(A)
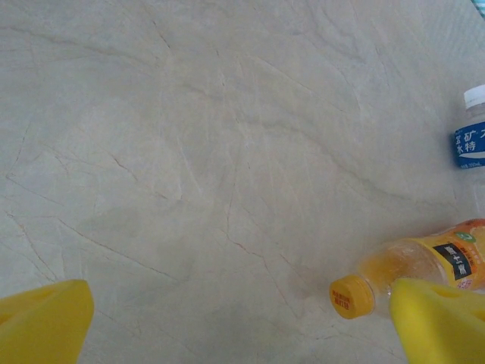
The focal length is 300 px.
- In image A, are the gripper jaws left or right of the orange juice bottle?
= left
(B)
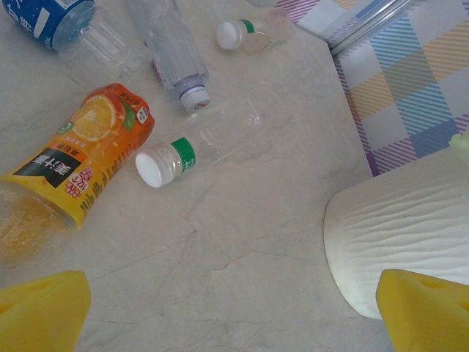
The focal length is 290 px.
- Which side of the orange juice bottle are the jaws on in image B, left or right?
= right
